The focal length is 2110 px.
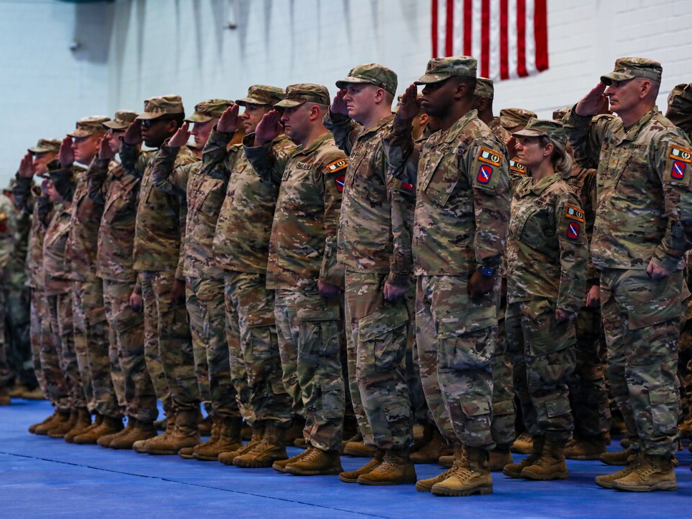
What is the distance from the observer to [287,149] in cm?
1078

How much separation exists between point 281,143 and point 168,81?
52.0 ft

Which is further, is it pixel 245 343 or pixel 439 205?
pixel 245 343

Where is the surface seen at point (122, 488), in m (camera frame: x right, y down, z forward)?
(-0.98, 1.01, 9.26)

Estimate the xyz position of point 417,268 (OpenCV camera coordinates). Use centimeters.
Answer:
(29, 4, 870)

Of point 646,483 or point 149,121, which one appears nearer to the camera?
point 646,483

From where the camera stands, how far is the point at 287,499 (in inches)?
332

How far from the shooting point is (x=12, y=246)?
62.1 feet

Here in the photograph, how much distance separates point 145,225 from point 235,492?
3.58 meters

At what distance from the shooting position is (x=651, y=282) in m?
8.74

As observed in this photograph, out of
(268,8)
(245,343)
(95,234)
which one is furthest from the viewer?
(268,8)

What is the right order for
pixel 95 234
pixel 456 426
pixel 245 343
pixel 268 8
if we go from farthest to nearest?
pixel 268 8 > pixel 95 234 > pixel 245 343 > pixel 456 426

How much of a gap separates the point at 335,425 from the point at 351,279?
2.90 feet

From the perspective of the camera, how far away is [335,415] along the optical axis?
9.73 m

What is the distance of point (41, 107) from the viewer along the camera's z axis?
28320 millimetres

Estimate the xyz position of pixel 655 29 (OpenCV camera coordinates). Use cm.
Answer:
(228, -169, 1558)

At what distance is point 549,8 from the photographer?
687 inches

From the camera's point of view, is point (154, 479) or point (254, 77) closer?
point (154, 479)

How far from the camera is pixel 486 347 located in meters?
8.42

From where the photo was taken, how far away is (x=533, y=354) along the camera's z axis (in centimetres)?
976

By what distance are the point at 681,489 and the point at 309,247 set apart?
7.69ft

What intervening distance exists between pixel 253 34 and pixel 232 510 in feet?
54.9

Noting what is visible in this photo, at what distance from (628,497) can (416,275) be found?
1.27 metres
